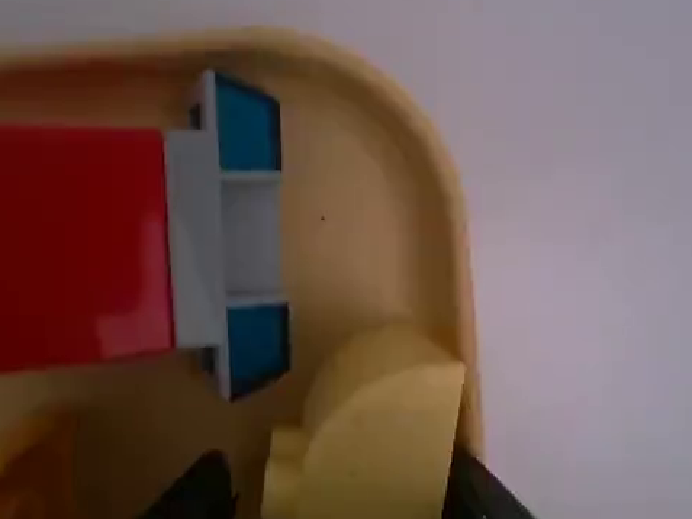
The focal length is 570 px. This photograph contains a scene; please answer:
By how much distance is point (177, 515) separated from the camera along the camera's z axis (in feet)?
0.223

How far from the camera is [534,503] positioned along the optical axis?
11.1cm

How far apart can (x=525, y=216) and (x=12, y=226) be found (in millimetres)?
85

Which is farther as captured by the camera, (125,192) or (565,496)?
(565,496)

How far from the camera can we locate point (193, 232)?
83mm

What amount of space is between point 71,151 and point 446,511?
7.3 centimetres

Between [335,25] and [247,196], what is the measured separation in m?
0.038

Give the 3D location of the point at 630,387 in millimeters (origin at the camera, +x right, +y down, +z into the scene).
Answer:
(56, 25, 111)

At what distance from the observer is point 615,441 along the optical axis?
0.366ft

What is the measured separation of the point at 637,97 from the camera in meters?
0.108

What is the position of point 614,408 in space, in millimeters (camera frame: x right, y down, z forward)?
(53, 29, 111)

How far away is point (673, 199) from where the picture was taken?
0.110m

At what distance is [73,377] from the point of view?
0.100m

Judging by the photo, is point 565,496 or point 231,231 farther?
point 565,496

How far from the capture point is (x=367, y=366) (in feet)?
0.270

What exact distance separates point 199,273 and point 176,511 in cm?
3.3
